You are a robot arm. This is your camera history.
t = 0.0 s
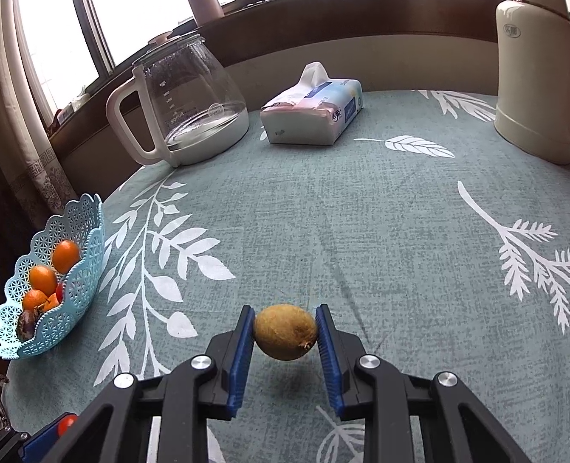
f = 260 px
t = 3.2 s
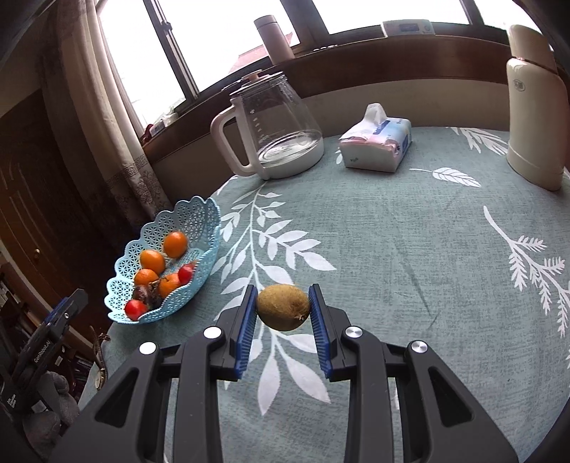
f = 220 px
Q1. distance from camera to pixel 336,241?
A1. 232 millimetres.

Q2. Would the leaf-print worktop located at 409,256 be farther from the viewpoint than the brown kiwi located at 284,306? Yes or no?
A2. Yes.

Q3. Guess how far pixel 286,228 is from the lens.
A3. 280 millimetres.

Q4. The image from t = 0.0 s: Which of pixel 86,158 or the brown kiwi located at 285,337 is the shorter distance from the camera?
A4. The brown kiwi located at 285,337.

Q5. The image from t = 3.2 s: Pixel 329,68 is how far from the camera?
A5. 421 millimetres.

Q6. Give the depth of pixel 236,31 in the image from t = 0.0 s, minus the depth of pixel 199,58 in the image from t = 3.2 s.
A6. -200 millimetres.

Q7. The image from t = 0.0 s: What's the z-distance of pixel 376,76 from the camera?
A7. 427 millimetres.

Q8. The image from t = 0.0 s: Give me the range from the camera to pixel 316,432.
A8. 95 millimetres.

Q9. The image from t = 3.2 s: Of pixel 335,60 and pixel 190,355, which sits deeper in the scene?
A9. Pixel 335,60.

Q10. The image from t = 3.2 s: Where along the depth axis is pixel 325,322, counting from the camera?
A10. 88 millimetres.

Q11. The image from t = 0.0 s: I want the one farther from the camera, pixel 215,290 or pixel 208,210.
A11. Pixel 208,210.

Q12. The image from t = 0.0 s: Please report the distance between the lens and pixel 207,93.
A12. 325 millimetres.

